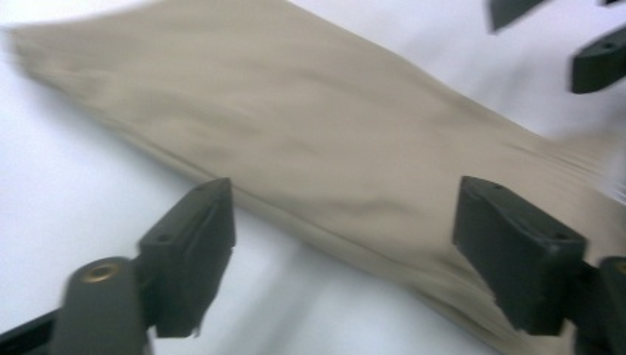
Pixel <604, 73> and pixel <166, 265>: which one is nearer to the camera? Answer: pixel <166, 265>
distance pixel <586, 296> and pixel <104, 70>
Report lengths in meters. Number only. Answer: 0.257
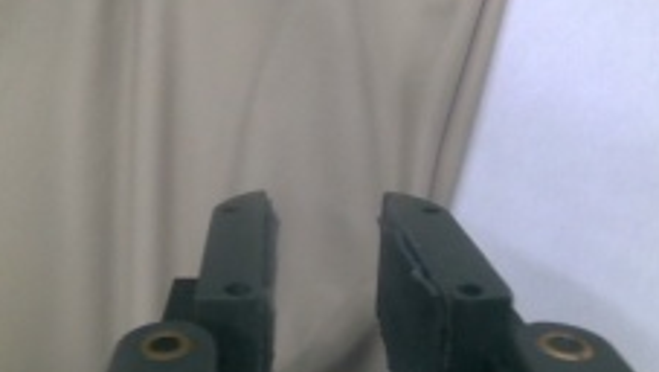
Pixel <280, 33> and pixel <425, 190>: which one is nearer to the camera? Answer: pixel <425, 190>
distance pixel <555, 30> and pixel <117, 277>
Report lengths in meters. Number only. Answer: 0.133
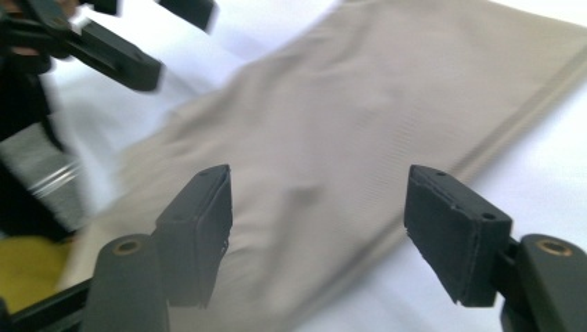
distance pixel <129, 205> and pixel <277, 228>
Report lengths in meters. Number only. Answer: 0.100
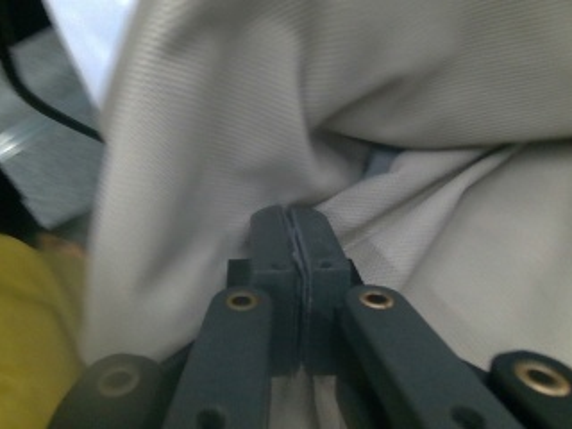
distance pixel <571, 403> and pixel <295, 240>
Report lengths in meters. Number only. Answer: 0.054
